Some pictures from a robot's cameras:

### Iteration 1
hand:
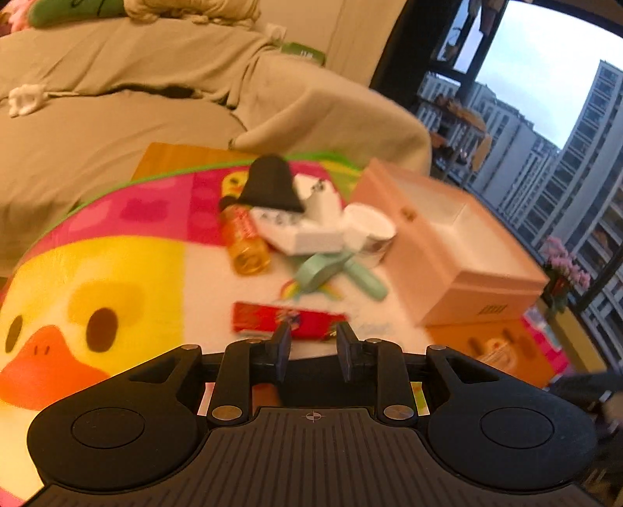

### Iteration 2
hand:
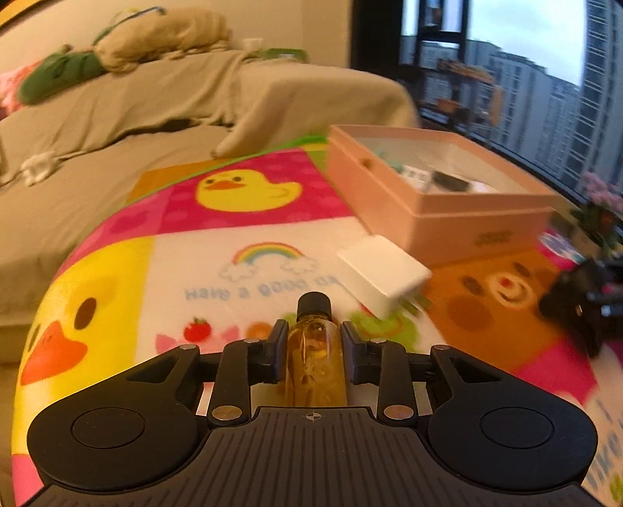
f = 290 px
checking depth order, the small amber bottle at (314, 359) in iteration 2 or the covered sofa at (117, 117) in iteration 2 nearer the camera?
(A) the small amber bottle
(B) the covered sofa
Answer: A
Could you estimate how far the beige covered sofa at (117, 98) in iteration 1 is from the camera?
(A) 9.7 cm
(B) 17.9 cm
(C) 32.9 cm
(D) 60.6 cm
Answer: D
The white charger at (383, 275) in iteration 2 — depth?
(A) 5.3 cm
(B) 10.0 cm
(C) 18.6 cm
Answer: C
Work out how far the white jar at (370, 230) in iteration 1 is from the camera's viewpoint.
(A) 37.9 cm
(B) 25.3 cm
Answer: B
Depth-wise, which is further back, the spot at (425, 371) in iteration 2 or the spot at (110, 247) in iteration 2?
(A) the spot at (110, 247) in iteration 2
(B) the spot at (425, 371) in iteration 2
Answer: A
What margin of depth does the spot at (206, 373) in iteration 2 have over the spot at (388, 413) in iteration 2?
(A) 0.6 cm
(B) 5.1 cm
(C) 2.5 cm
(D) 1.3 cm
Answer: C
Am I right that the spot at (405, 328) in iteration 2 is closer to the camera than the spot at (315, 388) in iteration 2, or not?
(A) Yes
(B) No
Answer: B
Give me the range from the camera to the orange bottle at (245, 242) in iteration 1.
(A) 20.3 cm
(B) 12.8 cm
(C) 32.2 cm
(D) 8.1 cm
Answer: A
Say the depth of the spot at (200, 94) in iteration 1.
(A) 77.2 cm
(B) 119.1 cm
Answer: A
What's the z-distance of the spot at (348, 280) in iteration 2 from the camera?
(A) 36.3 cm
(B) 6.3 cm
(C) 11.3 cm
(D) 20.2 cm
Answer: D
